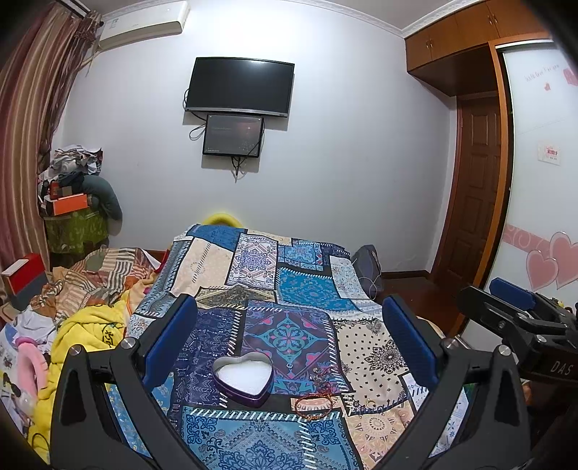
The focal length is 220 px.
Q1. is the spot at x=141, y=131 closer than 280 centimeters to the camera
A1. Yes.

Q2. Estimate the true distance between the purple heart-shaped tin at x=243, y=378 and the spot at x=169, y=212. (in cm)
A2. Roughly 153.5 centimeters.

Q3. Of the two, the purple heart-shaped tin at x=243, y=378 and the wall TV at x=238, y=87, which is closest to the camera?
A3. The purple heart-shaped tin.

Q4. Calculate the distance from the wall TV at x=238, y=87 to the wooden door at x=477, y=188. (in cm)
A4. Roughly 214.7 centimeters.

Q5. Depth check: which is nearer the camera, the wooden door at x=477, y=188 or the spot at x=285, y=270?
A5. The spot at x=285, y=270.

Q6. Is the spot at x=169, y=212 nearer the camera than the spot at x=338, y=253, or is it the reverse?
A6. The spot at x=338, y=253.

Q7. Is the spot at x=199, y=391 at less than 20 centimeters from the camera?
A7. No.

